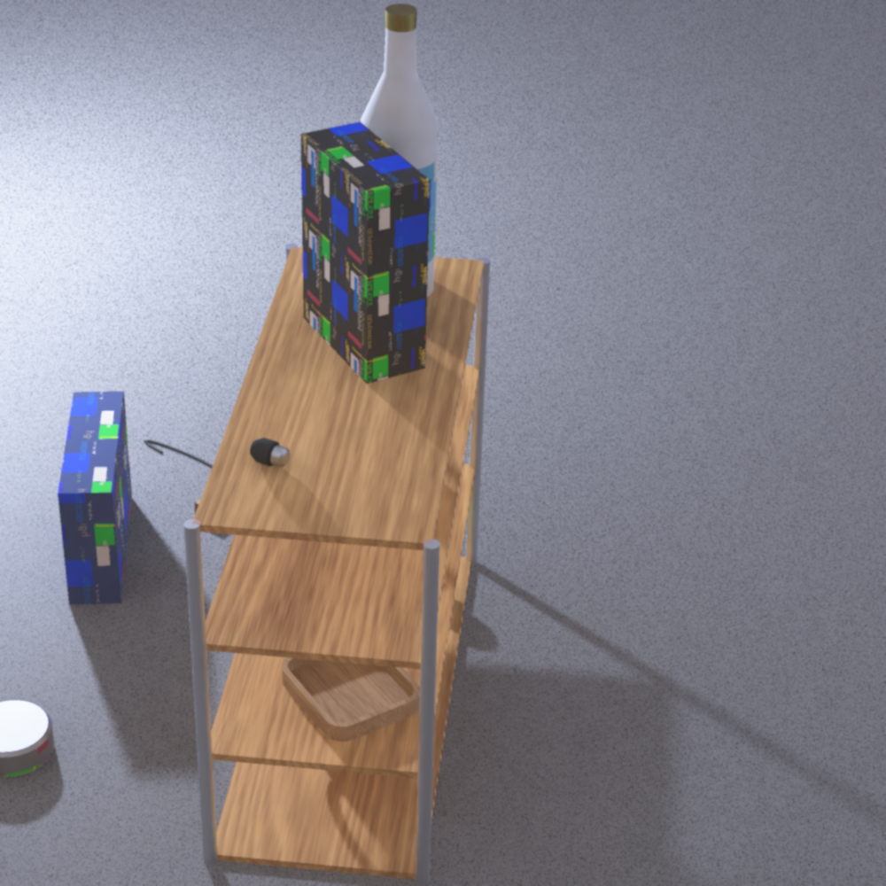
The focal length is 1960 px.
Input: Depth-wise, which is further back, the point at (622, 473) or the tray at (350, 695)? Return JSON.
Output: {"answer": "point at (622, 473)"}
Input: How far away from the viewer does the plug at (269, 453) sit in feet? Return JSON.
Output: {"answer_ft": 5.7}
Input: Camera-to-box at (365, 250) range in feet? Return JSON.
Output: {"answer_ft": 5.9}
